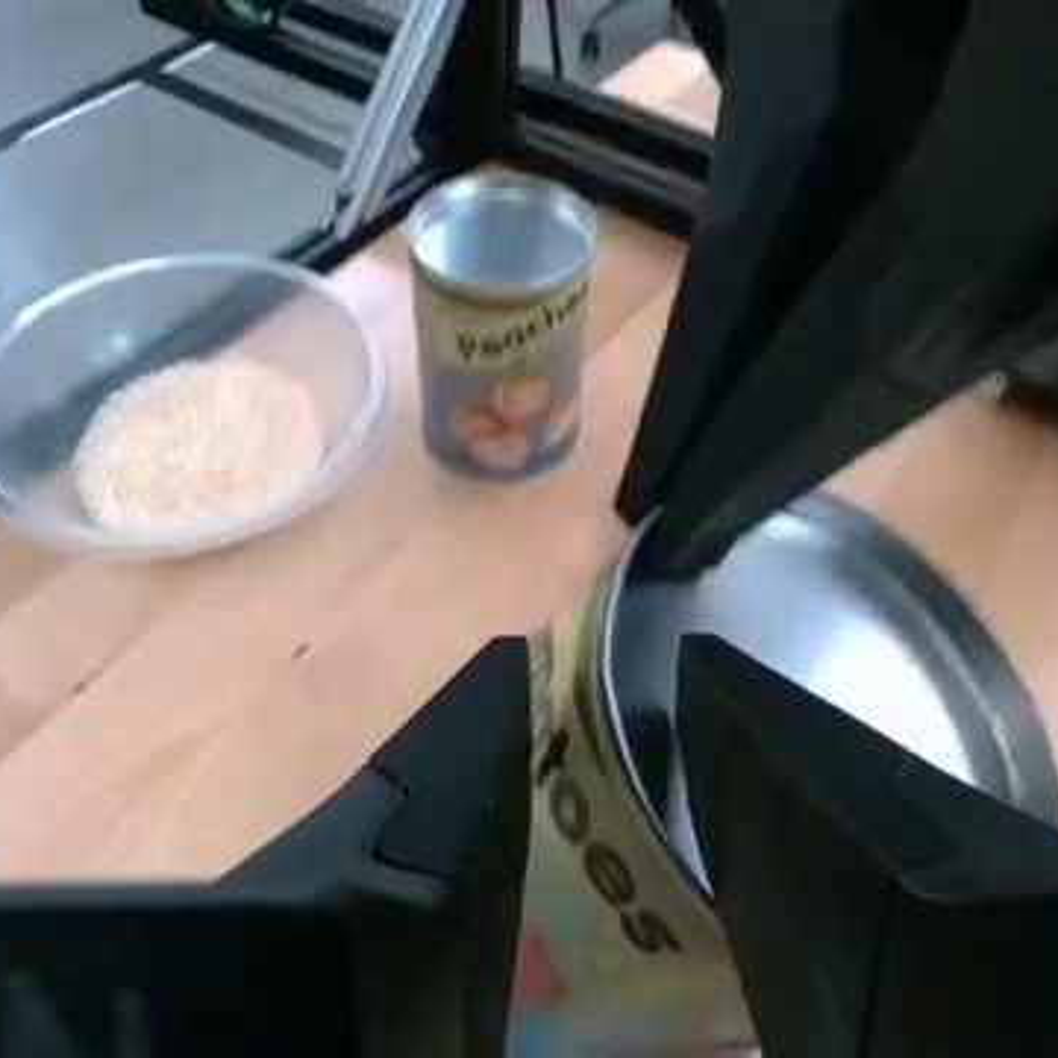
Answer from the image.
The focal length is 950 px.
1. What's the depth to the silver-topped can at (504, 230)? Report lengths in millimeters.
Around 339 millimeters.
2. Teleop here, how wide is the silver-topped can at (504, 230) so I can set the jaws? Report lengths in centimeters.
5.9 centimeters wide.
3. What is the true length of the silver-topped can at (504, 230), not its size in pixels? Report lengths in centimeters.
11.4 centimeters end to end.
